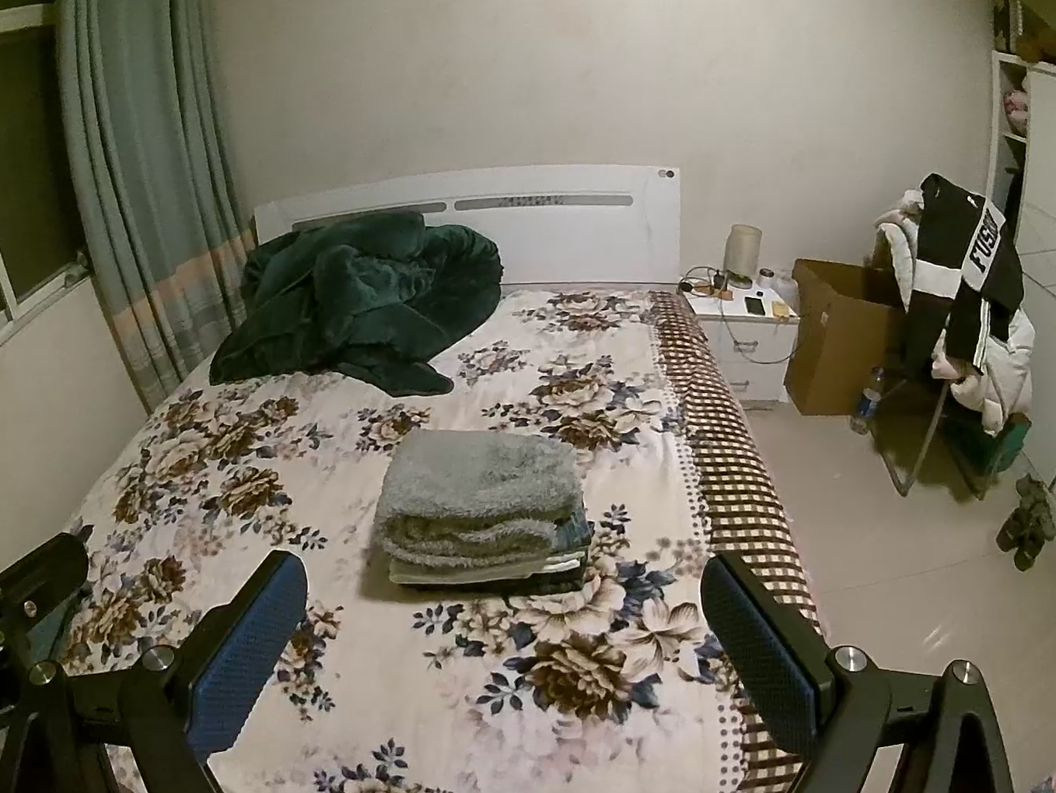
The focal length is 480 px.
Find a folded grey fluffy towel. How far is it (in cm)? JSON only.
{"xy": [479, 489], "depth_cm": 69.3}
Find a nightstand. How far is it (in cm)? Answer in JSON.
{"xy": [743, 326], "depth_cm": 159.1}
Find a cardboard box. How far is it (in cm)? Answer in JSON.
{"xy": [837, 342], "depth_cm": 152.5}
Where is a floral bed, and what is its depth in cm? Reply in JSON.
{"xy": [584, 668], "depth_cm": 62.7}
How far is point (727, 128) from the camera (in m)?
1.458
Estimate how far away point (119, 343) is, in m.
1.242
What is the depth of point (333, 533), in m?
0.864
